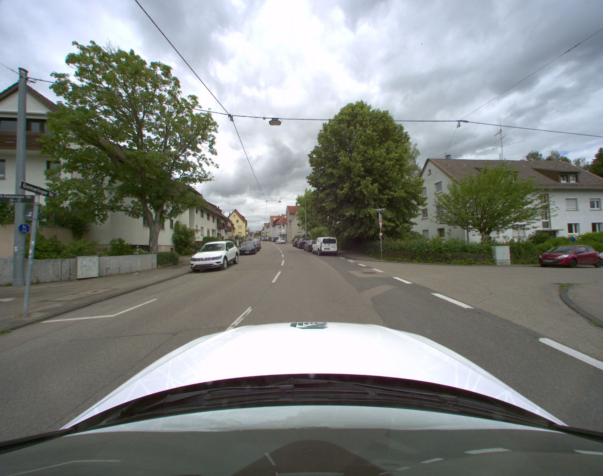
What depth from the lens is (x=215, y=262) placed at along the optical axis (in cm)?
1234

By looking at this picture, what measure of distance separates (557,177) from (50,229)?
4562 centimetres

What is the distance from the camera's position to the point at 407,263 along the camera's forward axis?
16.8 meters

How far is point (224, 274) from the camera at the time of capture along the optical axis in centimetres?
1123

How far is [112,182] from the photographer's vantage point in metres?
13.4

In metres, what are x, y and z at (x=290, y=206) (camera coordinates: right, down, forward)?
(-5.38, -10.38, 78.57)

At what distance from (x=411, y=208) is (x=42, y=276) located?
88.3 ft

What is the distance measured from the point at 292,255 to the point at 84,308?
51.9ft

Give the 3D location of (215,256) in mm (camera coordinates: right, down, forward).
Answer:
(-4954, 1104, 12383)

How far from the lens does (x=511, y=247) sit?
17049mm

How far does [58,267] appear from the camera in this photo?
10514 mm

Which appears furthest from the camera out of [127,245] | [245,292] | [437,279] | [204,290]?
[127,245]

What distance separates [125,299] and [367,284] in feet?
25.5

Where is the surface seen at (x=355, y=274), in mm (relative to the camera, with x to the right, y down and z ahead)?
(2183, 1650, 9859)

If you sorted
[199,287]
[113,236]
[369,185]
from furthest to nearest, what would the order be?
[369,185]
[113,236]
[199,287]

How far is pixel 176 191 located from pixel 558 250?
25.1 m

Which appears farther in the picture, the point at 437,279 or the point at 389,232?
the point at 389,232

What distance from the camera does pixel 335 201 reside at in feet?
72.5

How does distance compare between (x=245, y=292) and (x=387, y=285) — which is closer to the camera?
(x=245, y=292)

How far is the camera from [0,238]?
10.6m

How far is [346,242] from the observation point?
26.9 meters

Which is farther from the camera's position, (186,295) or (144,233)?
(144,233)

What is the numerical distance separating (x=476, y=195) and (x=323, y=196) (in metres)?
12.4
